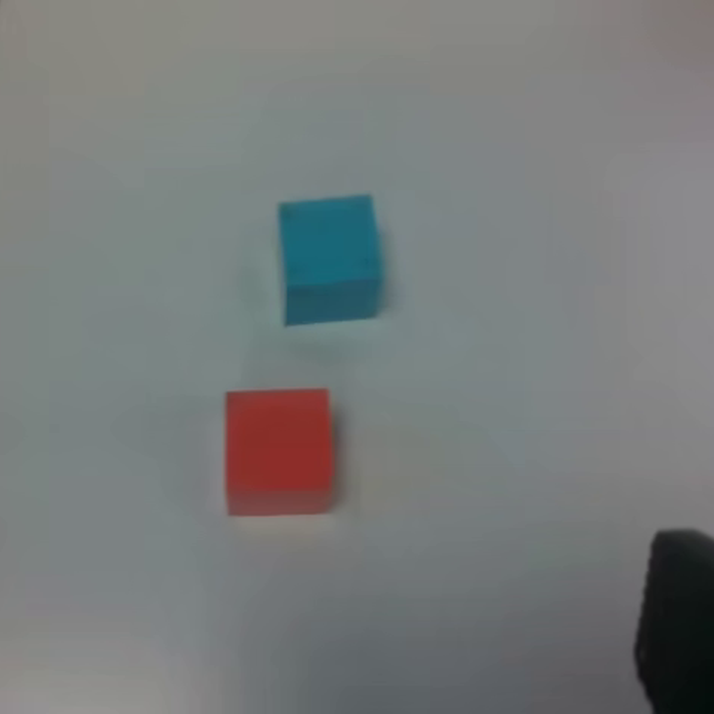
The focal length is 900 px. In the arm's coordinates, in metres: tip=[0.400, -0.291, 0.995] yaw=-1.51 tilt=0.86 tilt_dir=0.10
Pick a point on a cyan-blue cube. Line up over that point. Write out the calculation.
Cyan-blue cube: at (327, 258)
Spot straight below the gripper: below the picture
Gap right in the picture ≈ 0.033 m
Gap up in the picture ≈ 0.173 m
Picture right, in the arm's axes = (cos(yaw), sin(yaw)) = (cos(-1.51), sin(-1.51)) = (0.061, -0.998)
Picture up, in the arm's axes = (-sin(yaw), cos(yaw)) = (0.998, 0.061)
Move = gap right × picture right + gap up × picture up = 0.033 × (0.061, -0.998) + 0.173 × (0.998, 0.061) = (0.175, -0.022) m
New position = tip + move = (0.400, -0.291) + (0.175, -0.022) = (0.575, -0.313) m
Distance to move = √(0.175² + (-0.022)²) = 0.176 m
Lined up already (within 0.02 m)? 0.176 ≥ 0.02, so no
